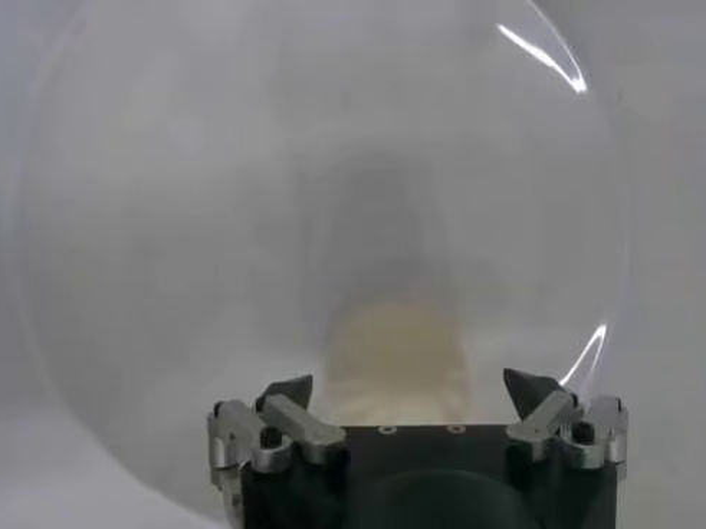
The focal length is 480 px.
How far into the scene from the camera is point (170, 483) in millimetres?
242

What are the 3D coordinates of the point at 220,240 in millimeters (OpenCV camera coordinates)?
(-66, -12, 243)

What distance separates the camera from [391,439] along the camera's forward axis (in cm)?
15.5

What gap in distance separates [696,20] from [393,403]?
31.9 cm

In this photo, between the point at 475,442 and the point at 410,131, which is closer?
the point at 475,442

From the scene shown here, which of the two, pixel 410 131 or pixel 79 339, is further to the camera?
pixel 410 131

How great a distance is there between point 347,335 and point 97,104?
0.163 metres

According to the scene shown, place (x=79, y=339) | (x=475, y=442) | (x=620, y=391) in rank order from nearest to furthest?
1. (x=475, y=442)
2. (x=79, y=339)
3. (x=620, y=391)

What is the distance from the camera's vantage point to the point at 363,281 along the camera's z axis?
10.19 inches

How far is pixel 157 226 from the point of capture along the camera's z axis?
23.6 centimetres

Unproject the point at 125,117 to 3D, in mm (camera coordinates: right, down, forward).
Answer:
(-106, -69, 232)

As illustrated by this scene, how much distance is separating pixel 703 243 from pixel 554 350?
0.440 feet

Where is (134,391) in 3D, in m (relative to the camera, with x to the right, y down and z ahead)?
(-0.106, 0.062, 0.238)

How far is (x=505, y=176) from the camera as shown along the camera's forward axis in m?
0.271

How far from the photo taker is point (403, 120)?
0.261 meters

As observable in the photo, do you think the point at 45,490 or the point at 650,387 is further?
the point at 650,387

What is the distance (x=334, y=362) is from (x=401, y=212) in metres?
0.090

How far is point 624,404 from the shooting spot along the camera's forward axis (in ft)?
0.946

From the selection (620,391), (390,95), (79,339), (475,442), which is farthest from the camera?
(620,391)

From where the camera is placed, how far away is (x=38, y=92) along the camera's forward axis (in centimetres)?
23.7

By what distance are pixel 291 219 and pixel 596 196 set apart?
18.2 cm

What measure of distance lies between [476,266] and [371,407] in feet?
0.326

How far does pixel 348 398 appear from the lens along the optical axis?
25.8 centimetres
